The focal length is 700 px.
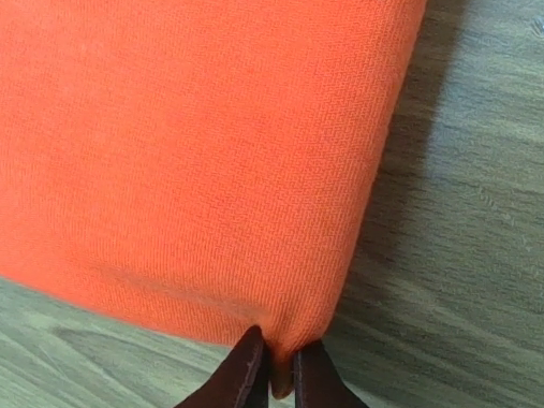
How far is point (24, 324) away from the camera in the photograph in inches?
7.80

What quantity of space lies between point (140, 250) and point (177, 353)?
0.04 meters

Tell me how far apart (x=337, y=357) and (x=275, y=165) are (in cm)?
4.7

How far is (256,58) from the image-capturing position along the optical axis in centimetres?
12.5

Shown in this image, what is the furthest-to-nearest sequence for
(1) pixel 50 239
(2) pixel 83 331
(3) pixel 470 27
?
(2) pixel 83 331
(1) pixel 50 239
(3) pixel 470 27

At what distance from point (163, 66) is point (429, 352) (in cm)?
7.7

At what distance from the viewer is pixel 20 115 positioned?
156mm

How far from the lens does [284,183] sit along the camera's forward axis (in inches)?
5.08

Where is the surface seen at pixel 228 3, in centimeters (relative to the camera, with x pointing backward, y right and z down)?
(-12.4, -0.7, -3.4)

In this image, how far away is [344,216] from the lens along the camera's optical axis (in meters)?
0.13

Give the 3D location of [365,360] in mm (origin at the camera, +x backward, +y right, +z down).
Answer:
(-147, 20, 33)

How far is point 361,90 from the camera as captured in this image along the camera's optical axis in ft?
0.39

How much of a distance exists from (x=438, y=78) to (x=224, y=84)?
38 millimetres

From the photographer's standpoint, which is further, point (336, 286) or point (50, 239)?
point (50, 239)

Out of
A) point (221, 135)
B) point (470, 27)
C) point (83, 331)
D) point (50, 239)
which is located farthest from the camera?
point (83, 331)

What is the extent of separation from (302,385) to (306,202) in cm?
3.5

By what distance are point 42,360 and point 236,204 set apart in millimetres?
98

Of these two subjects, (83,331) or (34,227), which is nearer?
(34,227)

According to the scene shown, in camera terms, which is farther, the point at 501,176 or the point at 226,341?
the point at 226,341

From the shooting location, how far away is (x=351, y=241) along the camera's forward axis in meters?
0.13

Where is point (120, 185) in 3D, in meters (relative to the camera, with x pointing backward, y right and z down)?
(-0.150, -0.032, -0.004)

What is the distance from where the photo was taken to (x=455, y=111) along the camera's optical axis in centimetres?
11.9

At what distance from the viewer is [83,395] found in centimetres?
19.8
